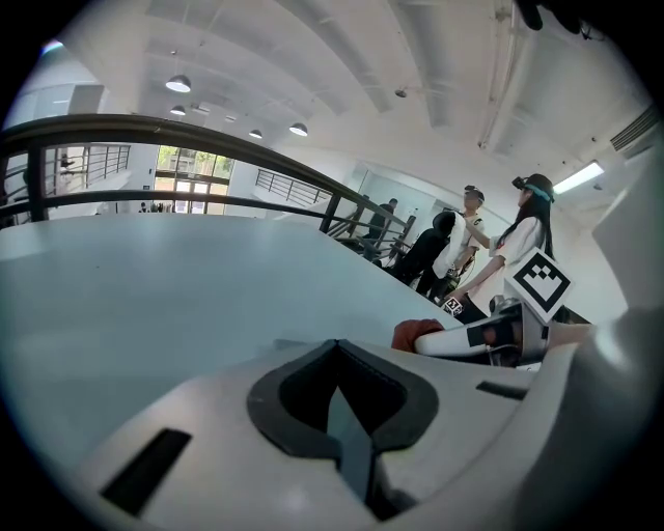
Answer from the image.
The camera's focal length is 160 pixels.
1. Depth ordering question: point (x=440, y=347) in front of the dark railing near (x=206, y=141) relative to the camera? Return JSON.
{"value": true}
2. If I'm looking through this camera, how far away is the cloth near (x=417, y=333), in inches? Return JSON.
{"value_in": 6.6}
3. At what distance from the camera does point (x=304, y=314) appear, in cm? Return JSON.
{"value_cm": 23.1}
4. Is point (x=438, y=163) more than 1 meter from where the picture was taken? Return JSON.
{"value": true}
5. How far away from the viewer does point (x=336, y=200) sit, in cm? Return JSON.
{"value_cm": 101.1}
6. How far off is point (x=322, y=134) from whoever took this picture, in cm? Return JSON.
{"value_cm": 387.5}
